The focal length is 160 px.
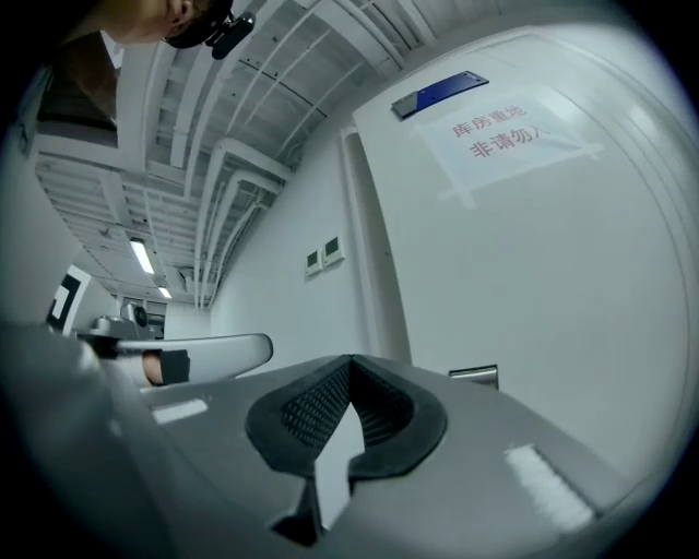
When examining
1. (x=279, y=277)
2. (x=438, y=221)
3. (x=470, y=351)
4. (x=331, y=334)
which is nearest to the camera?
(x=470, y=351)

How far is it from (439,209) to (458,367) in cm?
25.7

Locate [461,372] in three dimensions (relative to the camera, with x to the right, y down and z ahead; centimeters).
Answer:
(15.5, 14.1, 19.3)

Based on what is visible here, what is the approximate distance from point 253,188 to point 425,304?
4.283 feet

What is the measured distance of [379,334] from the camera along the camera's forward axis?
346 mm

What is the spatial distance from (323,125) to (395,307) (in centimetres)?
113.5

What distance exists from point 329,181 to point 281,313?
23.49 inches

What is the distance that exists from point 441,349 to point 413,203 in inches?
10.22

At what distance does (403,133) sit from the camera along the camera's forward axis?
1.086 ft

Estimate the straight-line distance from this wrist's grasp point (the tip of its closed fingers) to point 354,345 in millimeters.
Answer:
323

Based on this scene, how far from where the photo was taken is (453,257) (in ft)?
0.769

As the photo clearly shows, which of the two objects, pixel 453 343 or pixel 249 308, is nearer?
pixel 453 343

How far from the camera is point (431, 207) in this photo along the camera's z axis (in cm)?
26.7

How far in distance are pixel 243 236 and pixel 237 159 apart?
3.044 ft

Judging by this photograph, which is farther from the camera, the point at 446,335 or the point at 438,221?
the point at 438,221

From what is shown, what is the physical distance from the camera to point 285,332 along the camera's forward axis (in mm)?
645

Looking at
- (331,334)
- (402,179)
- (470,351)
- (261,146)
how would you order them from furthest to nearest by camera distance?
1. (261,146)
2. (331,334)
3. (402,179)
4. (470,351)

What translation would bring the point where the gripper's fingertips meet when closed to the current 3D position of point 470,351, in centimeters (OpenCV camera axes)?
(17.2, 5.5, 8.8)

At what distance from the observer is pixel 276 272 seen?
786mm

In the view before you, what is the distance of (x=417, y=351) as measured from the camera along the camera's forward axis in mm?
239

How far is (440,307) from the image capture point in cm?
23.2

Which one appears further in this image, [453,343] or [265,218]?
[265,218]

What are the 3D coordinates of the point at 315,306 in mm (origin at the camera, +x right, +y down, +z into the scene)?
(-129, 103, 535)

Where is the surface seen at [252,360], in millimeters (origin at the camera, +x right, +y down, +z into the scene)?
(-65, 55, 90)

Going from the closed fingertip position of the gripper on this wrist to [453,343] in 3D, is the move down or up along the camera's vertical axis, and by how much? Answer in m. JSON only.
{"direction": "down", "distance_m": 0.047}

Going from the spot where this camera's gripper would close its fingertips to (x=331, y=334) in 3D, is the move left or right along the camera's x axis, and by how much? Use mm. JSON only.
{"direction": "left", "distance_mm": 58}

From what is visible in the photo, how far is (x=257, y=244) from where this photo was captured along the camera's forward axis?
1.132m
